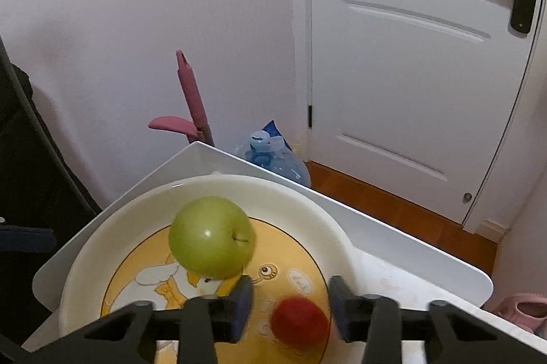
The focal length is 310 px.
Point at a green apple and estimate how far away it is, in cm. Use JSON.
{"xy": [211, 235], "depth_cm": 18.0}
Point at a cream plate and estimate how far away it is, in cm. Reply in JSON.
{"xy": [87, 252], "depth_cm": 19.1}
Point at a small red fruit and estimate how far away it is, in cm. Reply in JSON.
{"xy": [300, 322], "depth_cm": 16.7}
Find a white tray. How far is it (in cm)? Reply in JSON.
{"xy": [408, 241], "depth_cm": 19.5}
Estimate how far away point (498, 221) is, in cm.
105.2
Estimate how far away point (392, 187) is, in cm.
129.7
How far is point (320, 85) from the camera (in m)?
1.158
